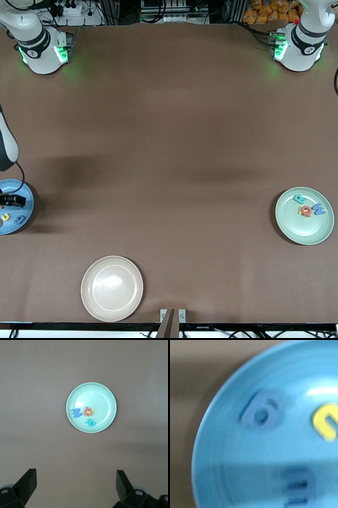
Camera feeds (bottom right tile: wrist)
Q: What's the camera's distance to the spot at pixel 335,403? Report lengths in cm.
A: Estimated at 21.2 cm.
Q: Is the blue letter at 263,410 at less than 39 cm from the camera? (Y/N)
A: Y
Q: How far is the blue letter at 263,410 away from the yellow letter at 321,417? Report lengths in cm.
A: Approximately 4.3 cm.
